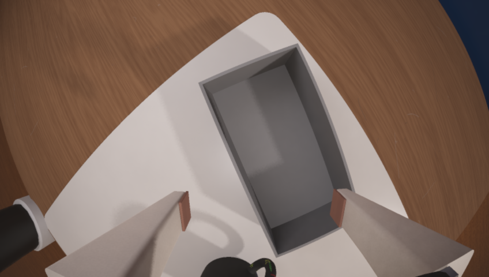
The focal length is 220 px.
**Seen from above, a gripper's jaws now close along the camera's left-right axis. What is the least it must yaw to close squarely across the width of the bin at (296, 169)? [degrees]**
21

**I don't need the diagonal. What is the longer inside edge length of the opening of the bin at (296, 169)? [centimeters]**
14.8

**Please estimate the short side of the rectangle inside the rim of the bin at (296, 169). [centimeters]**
7.6

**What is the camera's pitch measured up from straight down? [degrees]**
3

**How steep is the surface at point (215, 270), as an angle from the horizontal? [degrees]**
86

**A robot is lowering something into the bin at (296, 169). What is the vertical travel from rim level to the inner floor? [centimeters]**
5.0

